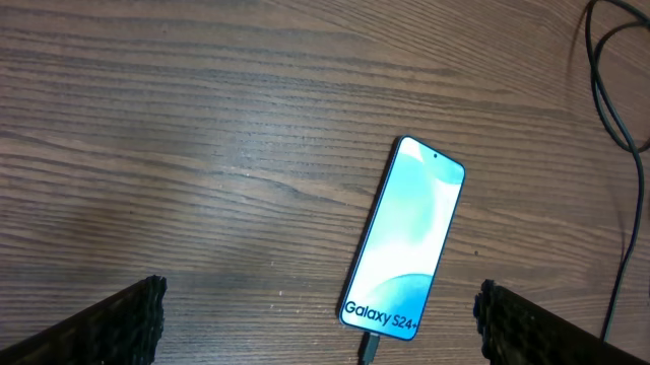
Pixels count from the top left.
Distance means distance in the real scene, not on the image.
[request] Calculate the distance from pixel [262, 114] to pixel [367, 98]. Tell me briefly.
[reply] roughly 8.6 cm
[request] Could you estimate how far pixel [463, 301] is from the camera? Tell me briefly.
[reply] Depth: 30.2 cm.
[request] what depth is pixel [269, 172] at
Tell me briefly.
[reply] Around 23.4 cm.
